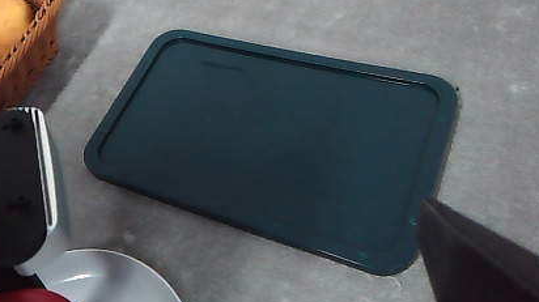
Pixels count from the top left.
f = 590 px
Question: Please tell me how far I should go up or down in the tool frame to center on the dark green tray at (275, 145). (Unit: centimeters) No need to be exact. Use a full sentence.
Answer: The up/down move of the end effector in its own frame that lines it up with the dark green tray at (275, 145) is 14 cm down.

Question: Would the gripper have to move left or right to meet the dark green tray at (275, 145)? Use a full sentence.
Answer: To center on the dark green tray at (275, 145), the arm must translate right.

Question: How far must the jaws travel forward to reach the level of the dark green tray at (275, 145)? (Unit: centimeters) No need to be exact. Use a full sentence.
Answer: The approach-axis offset between the TCP and the dark green tray at (275, 145) is 30 cm.

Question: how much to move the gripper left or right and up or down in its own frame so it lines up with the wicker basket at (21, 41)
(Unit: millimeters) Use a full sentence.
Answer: In the tool frame, pointing the fingers straight at the wicker basket at (21, 41) calls for a shift of 157 mm left and 86 mm down.

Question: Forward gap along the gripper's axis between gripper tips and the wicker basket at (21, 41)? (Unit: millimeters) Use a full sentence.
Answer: The forward offset of the wicker basket at (21, 41) from the gripper's fingertips along the approach axis is 392 mm.

